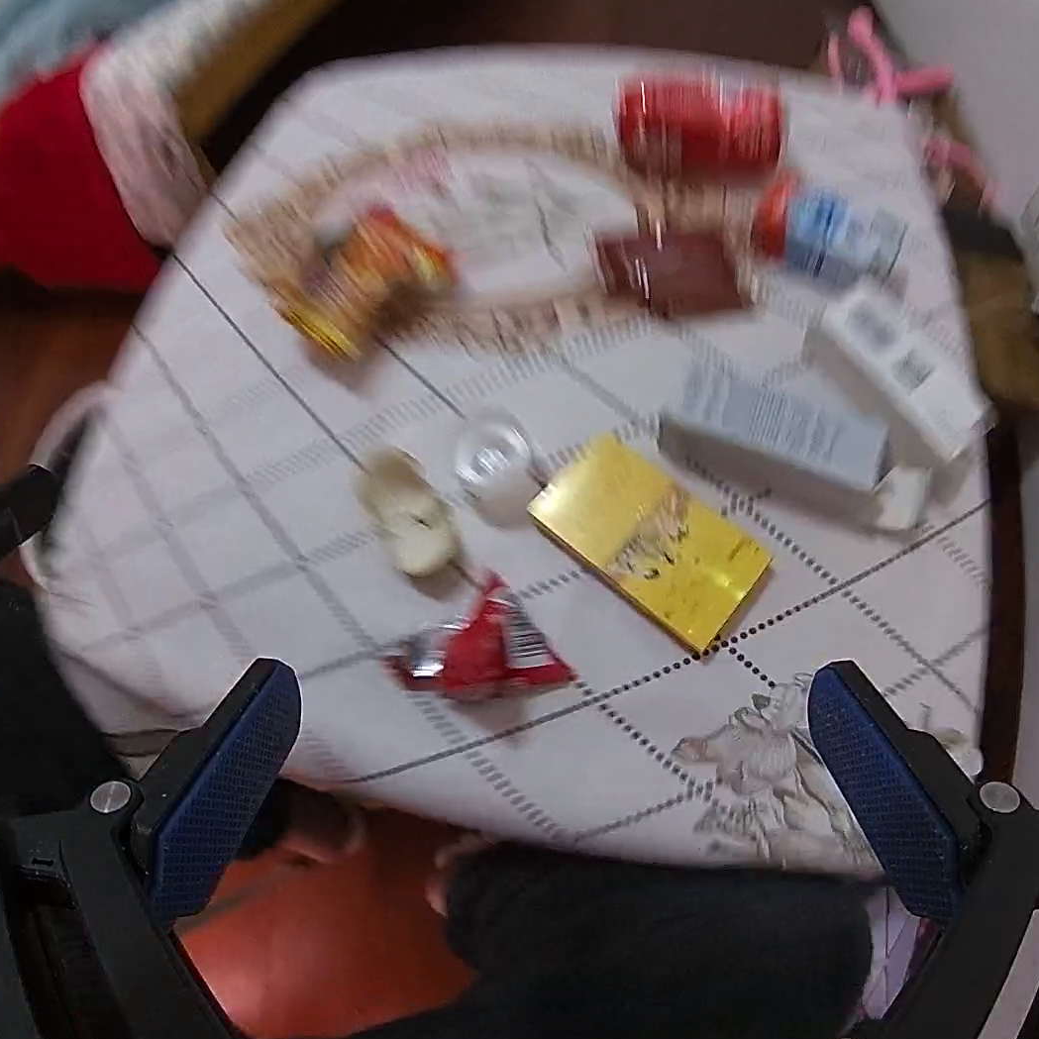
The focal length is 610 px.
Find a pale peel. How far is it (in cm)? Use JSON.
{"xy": [410, 516], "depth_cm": 29.1}
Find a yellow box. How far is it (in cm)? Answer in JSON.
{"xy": [651, 551], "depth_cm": 26.6}
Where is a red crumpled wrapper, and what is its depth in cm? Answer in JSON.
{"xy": [479, 656], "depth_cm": 24.1}
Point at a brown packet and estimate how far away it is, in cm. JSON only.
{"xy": [673, 274], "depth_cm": 31.7}
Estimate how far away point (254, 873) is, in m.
0.608
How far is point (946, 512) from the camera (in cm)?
26.9
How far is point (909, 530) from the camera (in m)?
0.269
